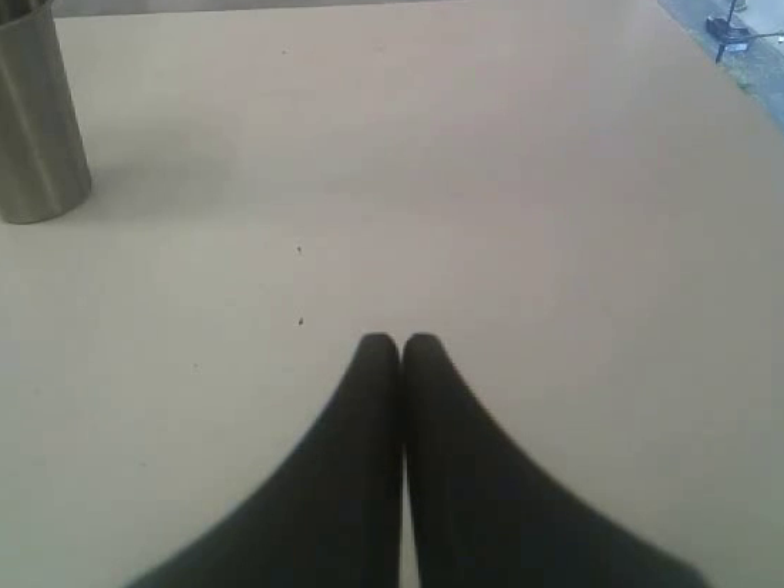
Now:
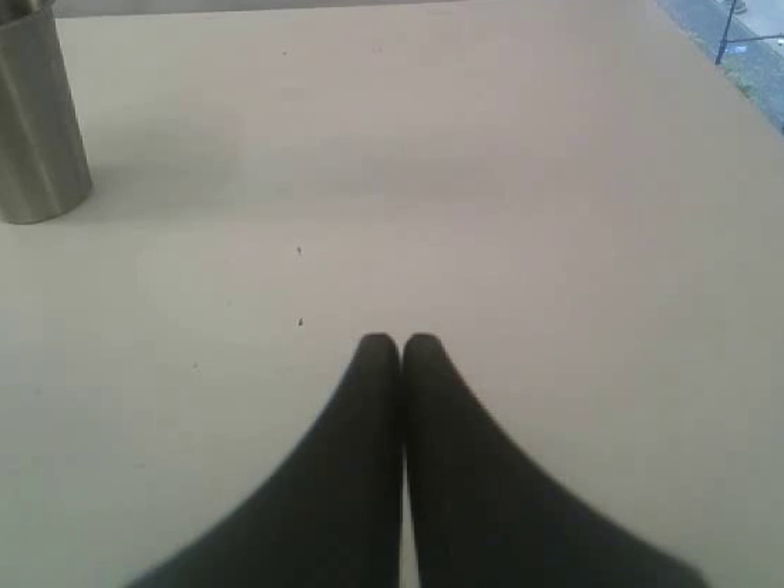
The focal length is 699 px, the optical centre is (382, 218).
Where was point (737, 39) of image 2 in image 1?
[738, 37]
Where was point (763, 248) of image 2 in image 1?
[762, 248]
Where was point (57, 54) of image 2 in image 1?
[56, 54]
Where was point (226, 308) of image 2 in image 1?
[226, 308]
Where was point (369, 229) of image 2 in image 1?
[368, 229]
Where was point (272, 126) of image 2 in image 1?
[272, 125]
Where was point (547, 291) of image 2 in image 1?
[546, 291]
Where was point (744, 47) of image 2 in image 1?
[745, 45]
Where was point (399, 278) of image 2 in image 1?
[398, 278]
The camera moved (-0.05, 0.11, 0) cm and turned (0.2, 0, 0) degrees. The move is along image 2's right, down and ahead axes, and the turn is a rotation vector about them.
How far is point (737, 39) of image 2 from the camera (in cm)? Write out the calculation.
Same point in image 1: (738, 37)
Lens distortion: small
Without the rotation = (738, 37) rotated by (-0.2, 0, 0) degrees = (738, 40)
Shift in x = 738 - 737 = 1 px, too small to triangulate
Depth ≈ 228.3 cm
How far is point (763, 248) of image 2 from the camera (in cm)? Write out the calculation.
Same point in image 1: (762, 248)
Lens distortion: small
Without the rotation = (762, 248) rotated by (-0.2, 0, 0) degrees = (762, 250)
Shift in y = 250 - 248 = 2 px, too small to triangulate
Depth ≈ 40.2 cm
